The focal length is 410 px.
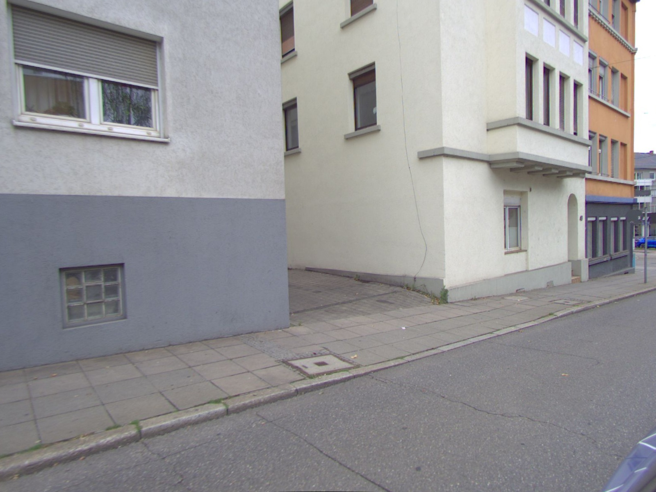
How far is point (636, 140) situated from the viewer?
69.7 feet

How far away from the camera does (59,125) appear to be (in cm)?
485

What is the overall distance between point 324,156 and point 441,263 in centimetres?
543

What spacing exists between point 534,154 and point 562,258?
529cm

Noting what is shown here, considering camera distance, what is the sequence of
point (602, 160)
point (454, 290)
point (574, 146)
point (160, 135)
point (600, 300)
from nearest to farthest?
point (160, 135) < point (454, 290) < point (600, 300) < point (574, 146) < point (602, 160)

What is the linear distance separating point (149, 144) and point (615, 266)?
21.5m

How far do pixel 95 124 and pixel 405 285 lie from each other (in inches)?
321

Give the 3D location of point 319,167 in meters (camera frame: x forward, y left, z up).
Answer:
(13.65, 0.29, 2.52)

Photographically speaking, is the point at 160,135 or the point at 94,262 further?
the point at 160,135

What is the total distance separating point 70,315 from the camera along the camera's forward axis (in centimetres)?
519

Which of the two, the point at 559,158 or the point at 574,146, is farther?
the point at 574,146

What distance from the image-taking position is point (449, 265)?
1022cm

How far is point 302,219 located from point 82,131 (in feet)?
32.6

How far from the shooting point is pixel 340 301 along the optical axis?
9.23 m

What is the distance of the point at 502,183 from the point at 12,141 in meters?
11.4

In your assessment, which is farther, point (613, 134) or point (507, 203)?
point (613, 134)

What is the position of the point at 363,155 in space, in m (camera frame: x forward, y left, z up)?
(12.10, -1.05, 2.59)

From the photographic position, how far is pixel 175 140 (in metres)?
5.62

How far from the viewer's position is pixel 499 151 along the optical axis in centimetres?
1116

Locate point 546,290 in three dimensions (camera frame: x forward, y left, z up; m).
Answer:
(12.66, -6.77, -1.32)

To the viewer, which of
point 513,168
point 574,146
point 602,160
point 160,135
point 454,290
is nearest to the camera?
point 160,135

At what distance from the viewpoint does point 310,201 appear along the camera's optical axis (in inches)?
557

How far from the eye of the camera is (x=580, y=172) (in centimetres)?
1418
